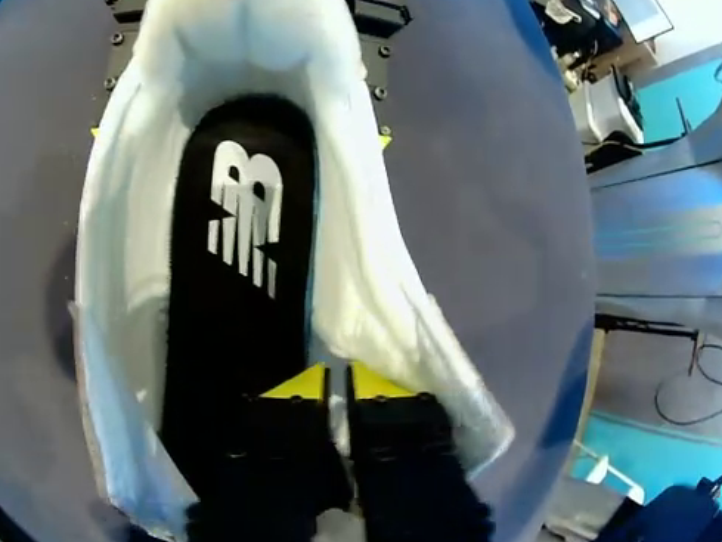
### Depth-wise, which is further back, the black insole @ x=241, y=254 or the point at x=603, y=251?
The point at x=603, y=251 is the more distant one.

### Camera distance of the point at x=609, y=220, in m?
Approximately 0.467 metres.

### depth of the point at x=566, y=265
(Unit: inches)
That's 9.6 inches.

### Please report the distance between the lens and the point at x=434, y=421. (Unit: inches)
It's about 3.1 inches away.

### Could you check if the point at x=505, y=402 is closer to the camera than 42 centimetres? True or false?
true

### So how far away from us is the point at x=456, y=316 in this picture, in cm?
Depth: 19.5 centimetres.

